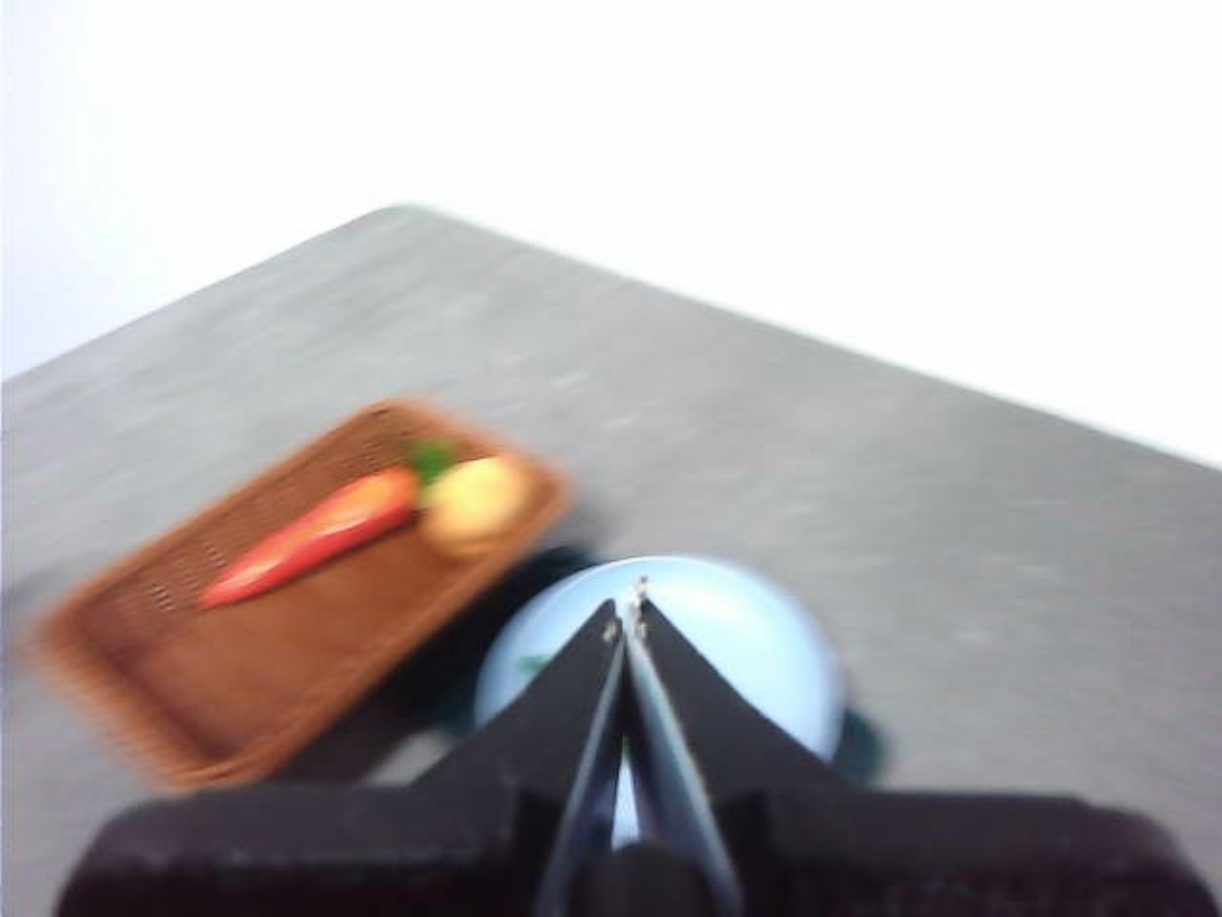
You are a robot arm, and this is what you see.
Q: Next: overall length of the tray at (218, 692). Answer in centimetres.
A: 28.0 centimetres
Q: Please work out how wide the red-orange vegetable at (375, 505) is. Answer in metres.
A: 0.033 metres
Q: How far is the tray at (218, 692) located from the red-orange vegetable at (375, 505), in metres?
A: 0.150 metres
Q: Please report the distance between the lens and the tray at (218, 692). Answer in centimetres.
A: 52.8 centimetres
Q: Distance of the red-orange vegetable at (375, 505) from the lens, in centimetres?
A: 59.6 centimetres
